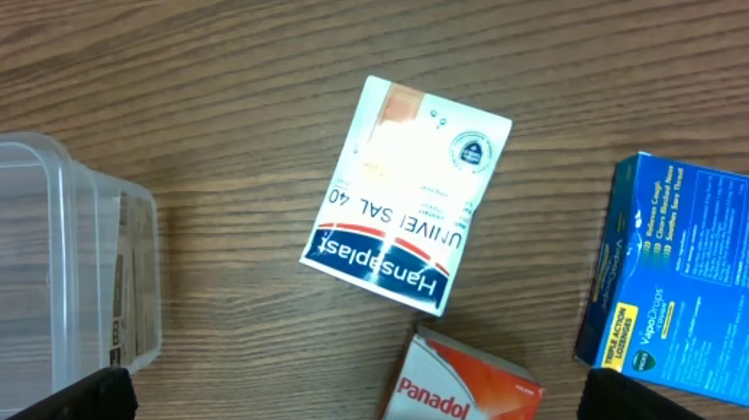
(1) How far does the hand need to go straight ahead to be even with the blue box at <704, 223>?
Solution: 14.0 centimetres
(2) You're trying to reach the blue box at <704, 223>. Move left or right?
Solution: Right
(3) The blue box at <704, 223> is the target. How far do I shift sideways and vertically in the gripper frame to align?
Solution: Right by 17.6 centimetres; down by 2.6 centimetres
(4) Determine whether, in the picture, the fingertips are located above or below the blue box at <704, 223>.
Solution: Below
